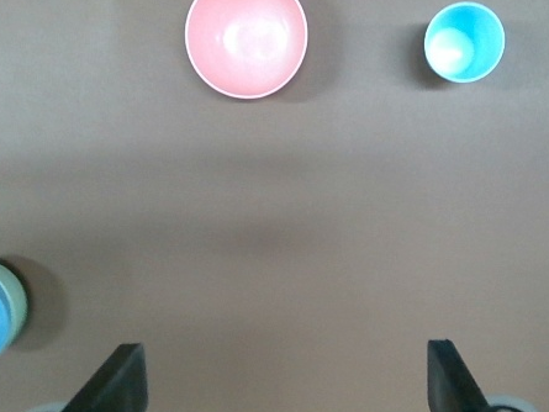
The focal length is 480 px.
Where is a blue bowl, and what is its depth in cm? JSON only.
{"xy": [463, 38], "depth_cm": 53.4}
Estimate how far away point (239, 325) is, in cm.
61.8
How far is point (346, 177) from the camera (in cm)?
57.6
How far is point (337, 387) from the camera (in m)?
0.616
